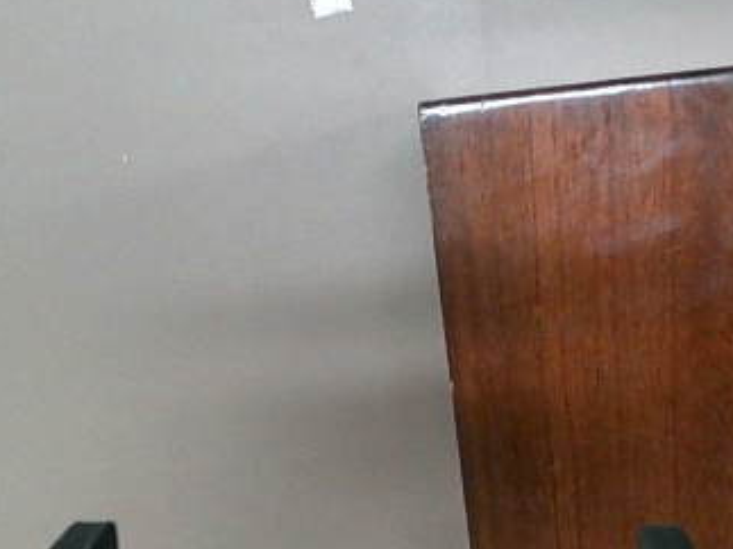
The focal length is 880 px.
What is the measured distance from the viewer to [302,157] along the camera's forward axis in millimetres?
551

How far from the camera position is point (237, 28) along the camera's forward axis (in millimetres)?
540

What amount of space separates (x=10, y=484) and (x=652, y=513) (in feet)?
1.450

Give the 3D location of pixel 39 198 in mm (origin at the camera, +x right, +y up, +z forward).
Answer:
(-207, 50, 576)

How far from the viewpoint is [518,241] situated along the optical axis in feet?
1.110

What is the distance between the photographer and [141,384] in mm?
592

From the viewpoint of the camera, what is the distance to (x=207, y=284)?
1.884ft

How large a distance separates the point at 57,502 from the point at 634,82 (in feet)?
1.571

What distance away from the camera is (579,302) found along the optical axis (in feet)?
1.115

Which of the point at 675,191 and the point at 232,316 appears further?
the point at 232,316

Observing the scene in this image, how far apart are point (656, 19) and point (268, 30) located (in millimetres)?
237

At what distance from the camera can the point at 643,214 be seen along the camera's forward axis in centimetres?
33.1

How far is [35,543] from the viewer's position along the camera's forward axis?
62.3 cm

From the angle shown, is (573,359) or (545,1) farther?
(545,1)

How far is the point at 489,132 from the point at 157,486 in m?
0.382

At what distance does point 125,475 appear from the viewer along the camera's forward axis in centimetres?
60.6

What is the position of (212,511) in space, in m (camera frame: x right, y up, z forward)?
(-0.101, -0.156, 0.604)

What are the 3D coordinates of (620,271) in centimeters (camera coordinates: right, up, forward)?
(9.9, 0.1, 33.6)

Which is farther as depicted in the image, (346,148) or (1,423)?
(1,423)

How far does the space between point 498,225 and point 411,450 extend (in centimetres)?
27.7

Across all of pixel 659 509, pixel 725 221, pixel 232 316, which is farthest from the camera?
pixel 232 316

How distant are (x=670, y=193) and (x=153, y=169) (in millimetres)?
345

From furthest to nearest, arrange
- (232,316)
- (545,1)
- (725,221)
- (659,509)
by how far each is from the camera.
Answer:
1. (232,316)
2. (545,1)
3. (659,509)
4. (725,221)
